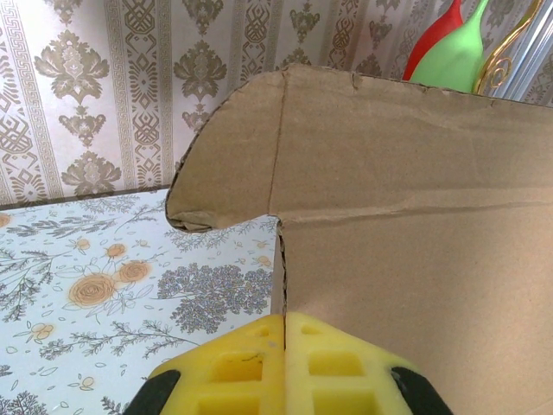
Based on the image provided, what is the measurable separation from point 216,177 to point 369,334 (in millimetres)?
103

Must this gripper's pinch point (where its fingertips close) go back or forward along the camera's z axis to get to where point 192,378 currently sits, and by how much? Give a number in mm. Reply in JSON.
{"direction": "back", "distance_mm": 32}

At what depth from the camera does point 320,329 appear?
8.0 centimetres

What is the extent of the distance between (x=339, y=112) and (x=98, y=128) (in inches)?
15.39

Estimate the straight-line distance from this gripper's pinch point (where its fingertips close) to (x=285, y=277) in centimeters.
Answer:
2.6

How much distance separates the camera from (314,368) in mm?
72

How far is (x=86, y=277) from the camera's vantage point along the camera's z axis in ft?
1.101

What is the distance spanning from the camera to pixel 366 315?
143 mm

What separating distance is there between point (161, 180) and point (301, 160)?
1.390 feet

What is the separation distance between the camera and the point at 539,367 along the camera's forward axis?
0.744 feet

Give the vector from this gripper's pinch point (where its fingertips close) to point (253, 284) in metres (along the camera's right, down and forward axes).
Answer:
(-0.030, 0.049, 0.271)

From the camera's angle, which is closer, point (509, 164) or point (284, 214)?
point (284, 214)

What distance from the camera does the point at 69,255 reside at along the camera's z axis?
13.95 inches

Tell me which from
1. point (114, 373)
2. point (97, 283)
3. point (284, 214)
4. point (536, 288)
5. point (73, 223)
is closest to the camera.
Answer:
point (284, 214)

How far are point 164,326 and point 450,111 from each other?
0.288m

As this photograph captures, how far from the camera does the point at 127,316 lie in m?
0.309

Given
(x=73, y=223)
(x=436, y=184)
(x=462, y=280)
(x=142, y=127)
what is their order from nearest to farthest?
(x=436, y=184)
(x=462, y=280)
(x=73, y=223)
(x=142, y=127)

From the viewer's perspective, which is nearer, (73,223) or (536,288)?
(536,288)

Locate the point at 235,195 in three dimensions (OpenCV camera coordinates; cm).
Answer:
(-1.2, -0.3, 9.2)

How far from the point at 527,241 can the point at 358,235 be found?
0.394 feet

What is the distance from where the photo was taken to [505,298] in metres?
0.191

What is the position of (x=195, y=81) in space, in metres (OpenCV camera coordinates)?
(-0.108, -0.163, 0.432)

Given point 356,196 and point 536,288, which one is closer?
point 356,196

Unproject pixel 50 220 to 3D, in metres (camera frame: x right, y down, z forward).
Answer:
(-0.270, 0.014, 0.392)

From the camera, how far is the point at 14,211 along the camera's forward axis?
39.3cm

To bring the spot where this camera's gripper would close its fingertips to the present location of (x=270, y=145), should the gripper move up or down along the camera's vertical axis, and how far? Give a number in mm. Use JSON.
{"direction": "up", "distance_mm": 52}

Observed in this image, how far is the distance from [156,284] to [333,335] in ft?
0.999
